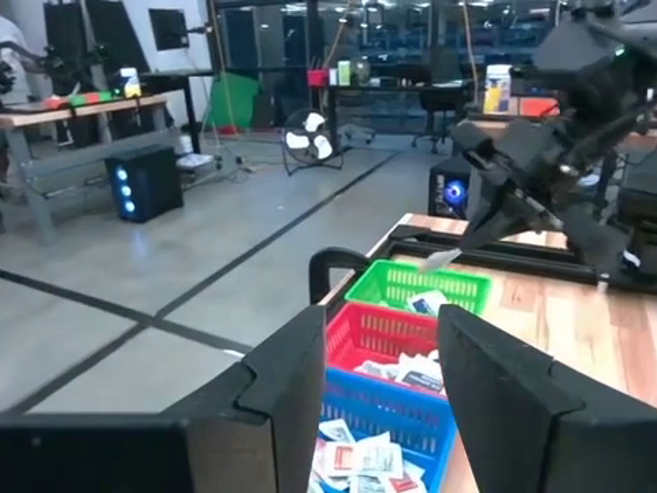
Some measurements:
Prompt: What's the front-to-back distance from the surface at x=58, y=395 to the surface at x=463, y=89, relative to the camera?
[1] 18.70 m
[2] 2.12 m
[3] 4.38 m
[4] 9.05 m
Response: [2] 2.12 m

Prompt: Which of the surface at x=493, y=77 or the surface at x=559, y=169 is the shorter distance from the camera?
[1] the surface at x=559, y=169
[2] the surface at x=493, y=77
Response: [1] the surface at x=559, y=169

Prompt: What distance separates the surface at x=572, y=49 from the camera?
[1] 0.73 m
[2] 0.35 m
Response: [2] 0.35 m

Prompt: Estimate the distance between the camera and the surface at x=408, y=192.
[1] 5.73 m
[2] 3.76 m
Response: [2] 3.76 m

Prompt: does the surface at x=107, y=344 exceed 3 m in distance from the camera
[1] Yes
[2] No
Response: [2] No

